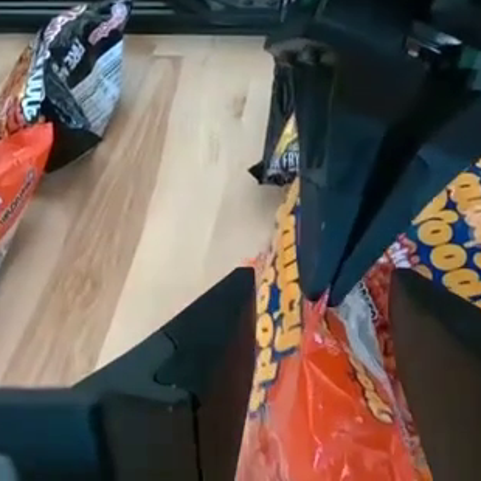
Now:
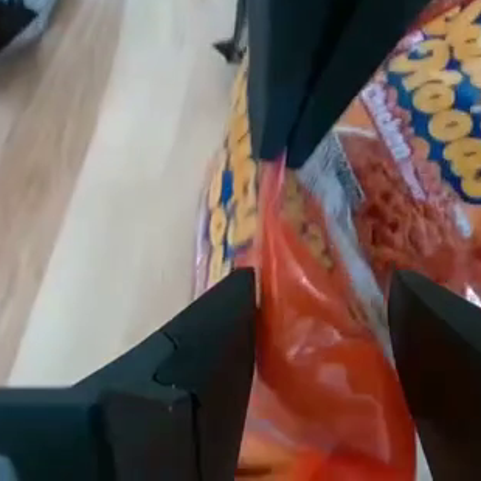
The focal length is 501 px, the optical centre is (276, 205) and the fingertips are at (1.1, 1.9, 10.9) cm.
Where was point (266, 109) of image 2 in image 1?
[318, 260]
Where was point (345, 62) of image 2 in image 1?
[381, 228]
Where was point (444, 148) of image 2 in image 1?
[443, 275]
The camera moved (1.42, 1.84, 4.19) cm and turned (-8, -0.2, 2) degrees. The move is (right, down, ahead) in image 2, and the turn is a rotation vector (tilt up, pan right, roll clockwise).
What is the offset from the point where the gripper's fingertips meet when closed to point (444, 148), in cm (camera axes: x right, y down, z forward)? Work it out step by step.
Match in image 1: (443, 275)
Lens distortion: small
With the camera's turn undone = (443, 275) rotated by (8, 0.2, -2) degrees = (445, 199)
Disparity in y = 199 - 148 = 51 px
Pixels from centre = 199 - 205 = -6 px
Depth = (focal length · move down - pixels from centre · move ahead) / disparity = (501 · 1.84 - (-6) · 4.19) / 51 = (921.84 - (-25.14)) / 51 = 946.98 / 51 = 18.6 cm
Right of the camera = (x - centre x) · depth / focal length = (444 - 276) · 18.6 / 501 = 6.2 cm
Down from the camera = (y - centre y) · depth / focal length = (148 - 205) · 18.6 / 501 = -2.1 cm
Offset = (right, down, depth) - fingertips = (6.2, -2.1, 18.6) - (1.1, 1.9, 10.9) = (5.1, -4.0, 7.7) cm
Between the fingers? no
